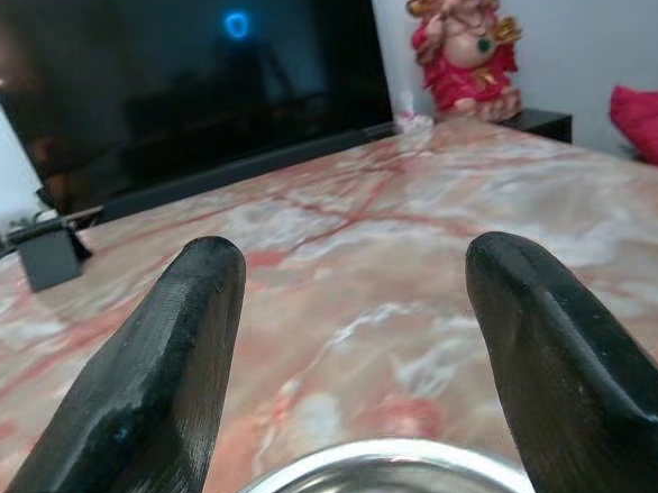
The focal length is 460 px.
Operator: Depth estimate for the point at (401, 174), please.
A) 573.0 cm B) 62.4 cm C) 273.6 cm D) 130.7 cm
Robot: B)
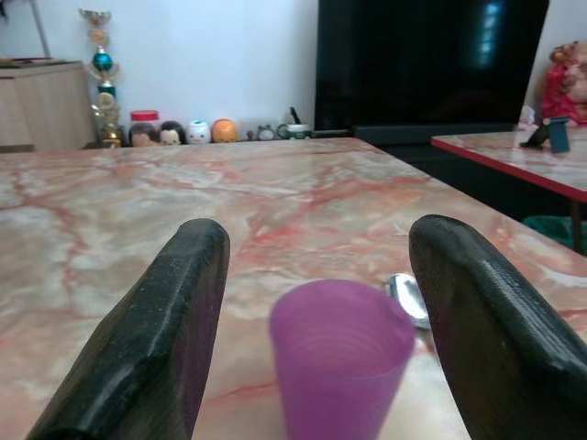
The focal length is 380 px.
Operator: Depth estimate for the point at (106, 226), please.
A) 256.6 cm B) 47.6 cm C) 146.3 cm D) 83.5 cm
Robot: B)
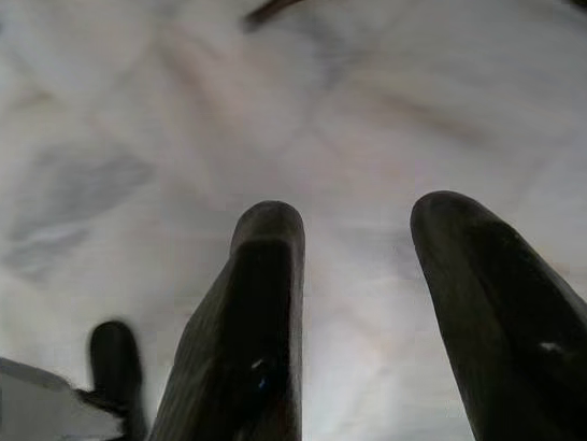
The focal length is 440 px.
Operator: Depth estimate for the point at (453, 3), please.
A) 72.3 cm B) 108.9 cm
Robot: A)
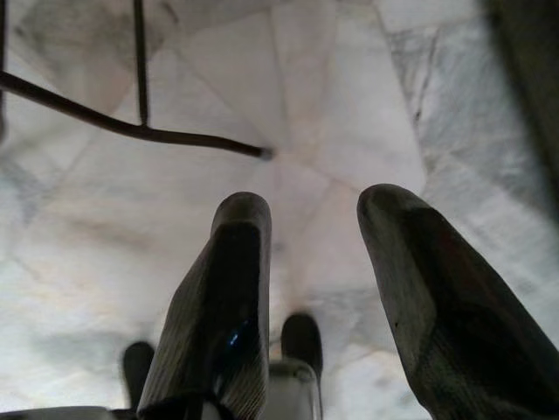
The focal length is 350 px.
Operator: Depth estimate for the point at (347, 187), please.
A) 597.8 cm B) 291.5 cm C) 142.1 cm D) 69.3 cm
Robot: D)
